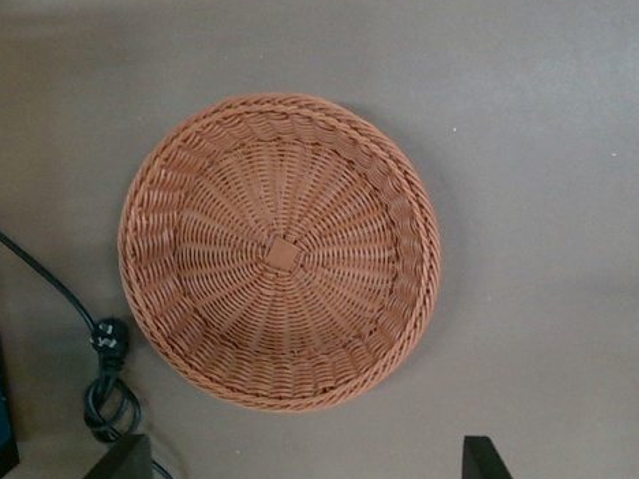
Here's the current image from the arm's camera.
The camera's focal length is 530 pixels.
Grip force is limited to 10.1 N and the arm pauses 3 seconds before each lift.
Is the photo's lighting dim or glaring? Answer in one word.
Dim
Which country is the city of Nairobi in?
Nairobi is in Kenya.
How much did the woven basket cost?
Can't tell from the photo.
Estimate the real-world distance between the basket @ (279, 251) and point (105, 89). Round it. Tell me briefly.
Just about 23 cm.
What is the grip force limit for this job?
10.1 N
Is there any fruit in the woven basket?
No, it's empty.
